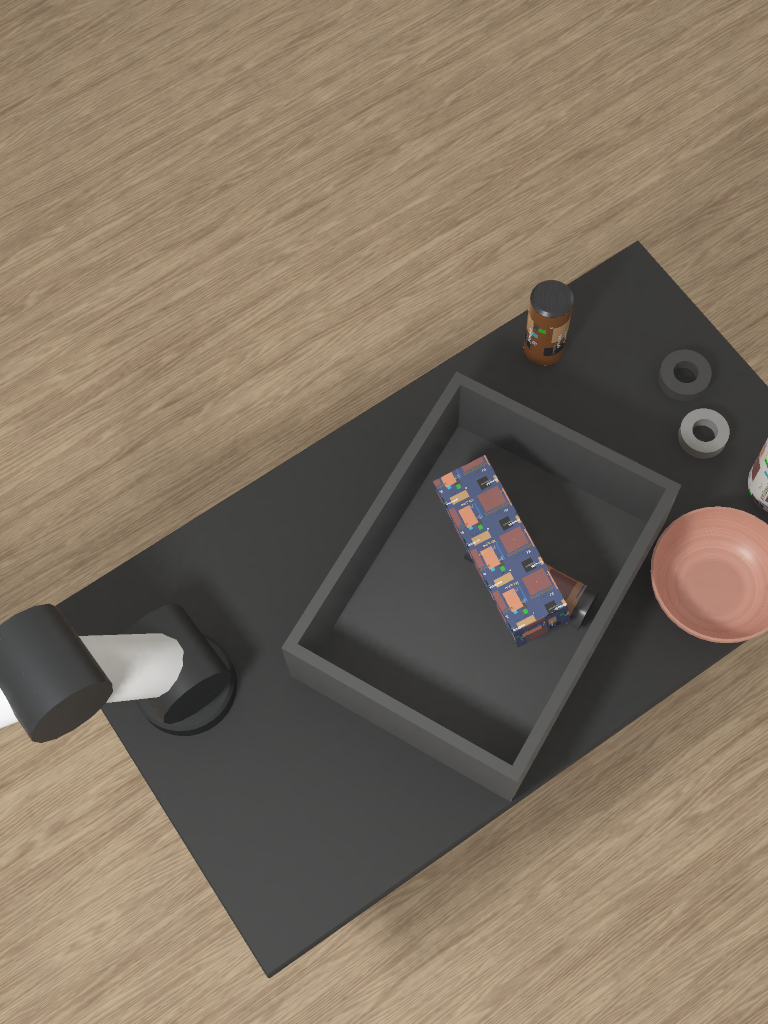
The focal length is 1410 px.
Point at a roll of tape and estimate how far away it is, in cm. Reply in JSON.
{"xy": [691, 364], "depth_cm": 181.6}
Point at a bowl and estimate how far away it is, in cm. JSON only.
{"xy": [714, 574], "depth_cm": 172.1}
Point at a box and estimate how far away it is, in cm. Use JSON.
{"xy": [502, 551], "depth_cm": 161.1}
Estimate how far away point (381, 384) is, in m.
2.594
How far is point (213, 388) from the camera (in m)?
2.601
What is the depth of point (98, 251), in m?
2.717
